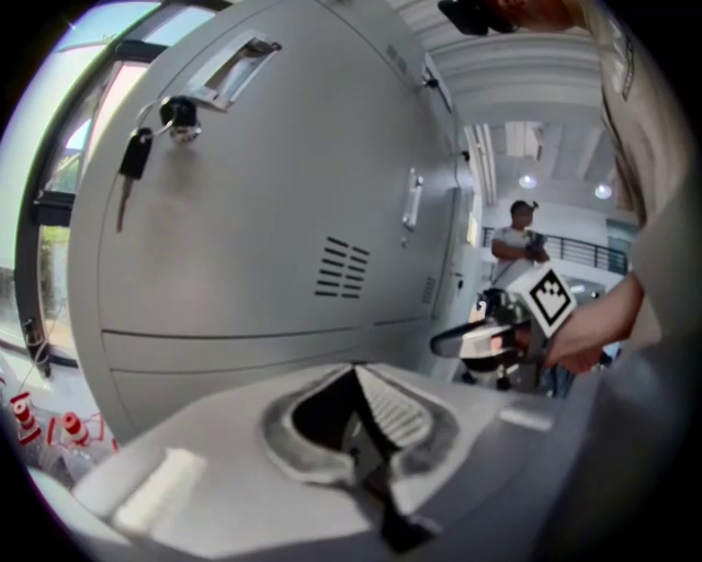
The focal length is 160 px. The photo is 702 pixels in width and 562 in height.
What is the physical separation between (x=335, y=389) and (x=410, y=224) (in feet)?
0.881

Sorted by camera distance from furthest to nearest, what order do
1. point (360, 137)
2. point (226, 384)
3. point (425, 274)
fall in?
point (425, 274) → point (360, 137) → point (226, 384)

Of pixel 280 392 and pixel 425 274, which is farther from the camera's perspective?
pixel 425 274

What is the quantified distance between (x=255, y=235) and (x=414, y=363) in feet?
1.639

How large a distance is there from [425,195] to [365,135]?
185 mm

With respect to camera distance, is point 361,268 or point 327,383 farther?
point 361,268

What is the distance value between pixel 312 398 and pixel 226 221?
122 mm

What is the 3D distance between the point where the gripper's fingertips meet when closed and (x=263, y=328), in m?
0.087

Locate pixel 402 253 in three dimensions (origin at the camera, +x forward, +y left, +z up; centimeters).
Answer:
(26.5, -8.2, 4.8)

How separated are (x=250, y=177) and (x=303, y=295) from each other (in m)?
0.109

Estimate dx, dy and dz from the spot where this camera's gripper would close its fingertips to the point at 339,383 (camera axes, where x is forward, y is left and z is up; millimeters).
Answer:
(-23, 15, -6)

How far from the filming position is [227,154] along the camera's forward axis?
82mm

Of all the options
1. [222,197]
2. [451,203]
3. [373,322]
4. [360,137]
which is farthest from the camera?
[451,203]

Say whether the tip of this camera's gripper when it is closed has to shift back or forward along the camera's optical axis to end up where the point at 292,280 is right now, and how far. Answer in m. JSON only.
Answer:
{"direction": "forward", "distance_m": 0.031}

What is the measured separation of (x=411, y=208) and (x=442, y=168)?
231 millimetres

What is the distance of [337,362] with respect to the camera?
0.203 metres

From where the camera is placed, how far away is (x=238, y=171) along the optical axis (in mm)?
91

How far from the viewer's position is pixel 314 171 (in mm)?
133

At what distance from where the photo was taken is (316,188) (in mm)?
138

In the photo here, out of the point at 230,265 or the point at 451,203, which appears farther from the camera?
the point at 451,203

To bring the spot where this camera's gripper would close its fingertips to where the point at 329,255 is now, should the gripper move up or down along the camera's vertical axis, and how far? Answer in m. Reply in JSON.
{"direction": "up", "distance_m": 0.080}

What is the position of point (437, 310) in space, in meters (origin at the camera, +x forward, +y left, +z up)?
(0.457, -0.253, -0.085)

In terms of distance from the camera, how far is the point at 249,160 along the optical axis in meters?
0.094

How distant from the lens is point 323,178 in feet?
0.460

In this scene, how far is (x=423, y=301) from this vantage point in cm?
38.3

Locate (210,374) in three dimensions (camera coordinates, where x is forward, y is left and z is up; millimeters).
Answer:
(99, 116, -76)

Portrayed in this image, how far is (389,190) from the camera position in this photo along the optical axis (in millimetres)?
213
